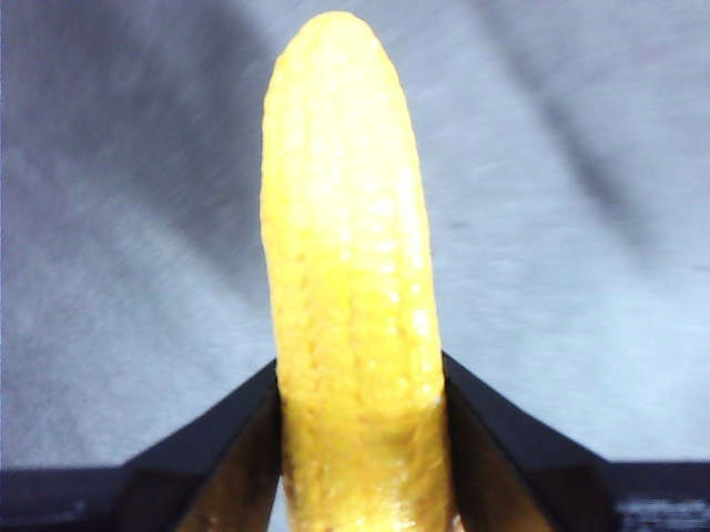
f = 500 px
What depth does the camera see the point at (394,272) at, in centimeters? 12.7 centimeters
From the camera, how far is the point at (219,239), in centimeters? 23.2 centimeters
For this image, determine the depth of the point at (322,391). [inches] 5.1 inches
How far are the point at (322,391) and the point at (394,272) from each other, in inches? 1.4 inches
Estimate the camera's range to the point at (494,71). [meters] 0.262 meters
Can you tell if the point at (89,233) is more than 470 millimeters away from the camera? no
